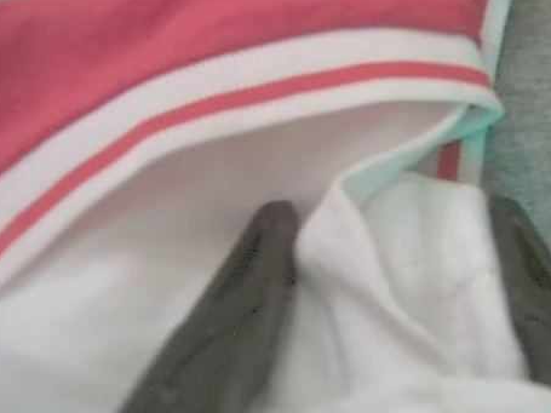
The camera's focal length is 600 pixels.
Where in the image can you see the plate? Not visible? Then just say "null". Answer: null
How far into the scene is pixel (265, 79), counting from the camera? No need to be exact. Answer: approximately 4 inches
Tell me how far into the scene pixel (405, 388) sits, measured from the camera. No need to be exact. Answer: approximately 3 inches
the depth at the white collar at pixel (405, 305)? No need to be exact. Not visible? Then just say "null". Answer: approximately 3 inches
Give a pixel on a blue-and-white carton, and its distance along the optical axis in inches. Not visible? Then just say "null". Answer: null
